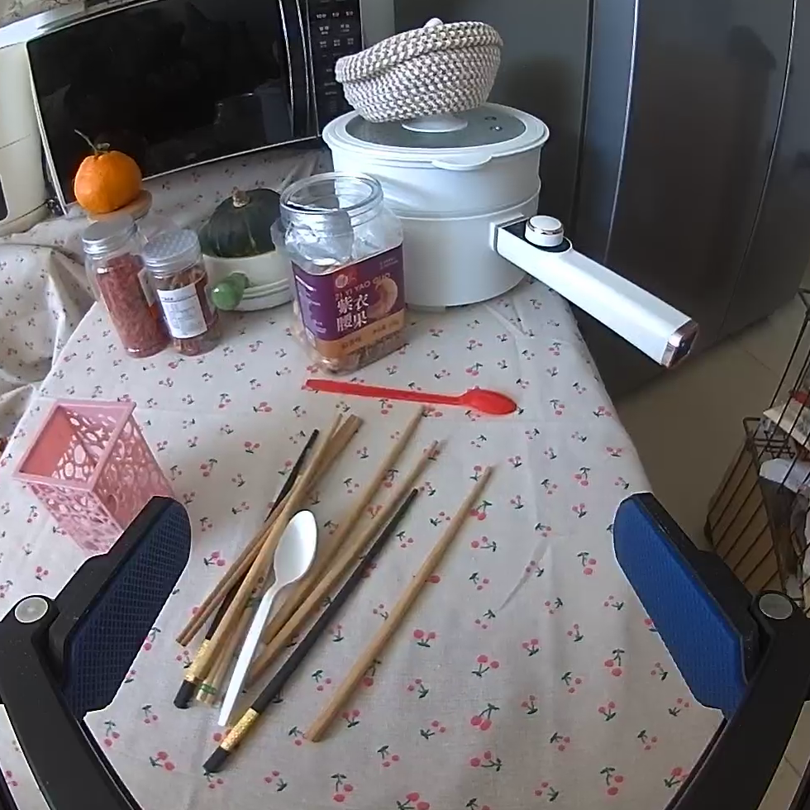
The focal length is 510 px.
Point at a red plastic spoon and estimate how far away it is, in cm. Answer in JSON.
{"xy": [485, 401], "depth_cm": 43.4}
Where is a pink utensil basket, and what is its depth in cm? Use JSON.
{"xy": [91, 497], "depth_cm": 26.5}
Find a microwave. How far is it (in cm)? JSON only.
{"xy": [173, 76], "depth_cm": 52.9}
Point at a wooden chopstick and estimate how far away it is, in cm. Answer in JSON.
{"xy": [393, 621], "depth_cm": 28.7}
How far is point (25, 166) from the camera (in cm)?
55.5
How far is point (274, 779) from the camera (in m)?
0.206
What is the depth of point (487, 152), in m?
0.419
